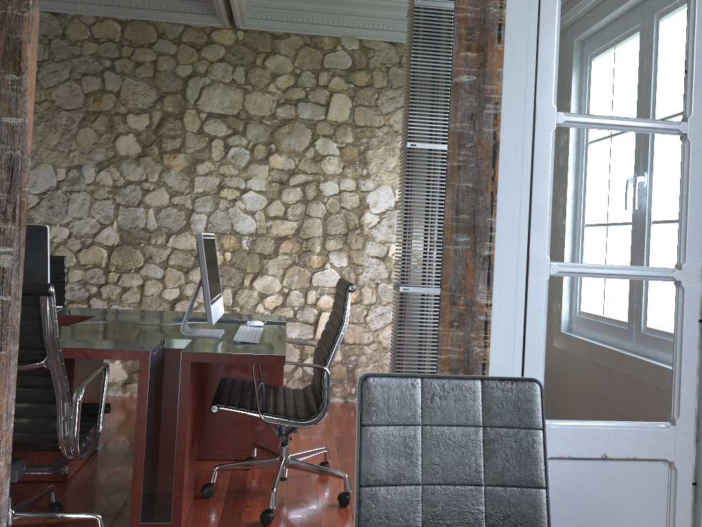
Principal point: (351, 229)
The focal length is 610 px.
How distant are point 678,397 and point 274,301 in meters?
3.20

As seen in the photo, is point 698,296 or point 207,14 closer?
point 698,296

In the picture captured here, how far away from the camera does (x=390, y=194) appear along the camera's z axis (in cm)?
469

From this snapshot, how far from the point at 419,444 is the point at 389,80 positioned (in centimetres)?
374

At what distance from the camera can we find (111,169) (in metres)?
4.46

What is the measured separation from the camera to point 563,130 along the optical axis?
175 centimetres

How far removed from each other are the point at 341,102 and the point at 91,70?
73.0 inches

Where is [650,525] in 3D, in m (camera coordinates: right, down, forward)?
(0.87, 0.86, 1.76)

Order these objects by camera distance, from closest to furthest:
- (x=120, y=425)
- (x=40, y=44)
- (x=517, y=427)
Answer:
(x=517, y=427) < (x=120, y=425) < (x=40, y=44)

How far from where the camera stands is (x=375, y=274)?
15.3 feet

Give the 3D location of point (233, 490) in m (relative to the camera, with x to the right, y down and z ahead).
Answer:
(-0.56, 1.24, 2.90)

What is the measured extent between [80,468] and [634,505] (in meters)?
2.58

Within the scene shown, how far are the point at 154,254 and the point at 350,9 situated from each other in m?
2.35

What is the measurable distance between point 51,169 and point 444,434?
13.1ft

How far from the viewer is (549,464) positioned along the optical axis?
1735 millimetres

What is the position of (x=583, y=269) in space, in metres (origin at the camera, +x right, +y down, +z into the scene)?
(0.67, 0.11, 1.74)

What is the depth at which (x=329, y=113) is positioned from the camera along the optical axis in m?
4.65

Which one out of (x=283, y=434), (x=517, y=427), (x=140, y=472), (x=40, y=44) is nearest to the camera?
(x=517, y=427)

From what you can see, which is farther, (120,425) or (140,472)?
(120,425)

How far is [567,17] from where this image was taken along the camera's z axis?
1760mm

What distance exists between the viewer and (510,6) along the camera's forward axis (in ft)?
5.67

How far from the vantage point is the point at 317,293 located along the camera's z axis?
461 centimetres

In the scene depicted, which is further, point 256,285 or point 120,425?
point 256,285
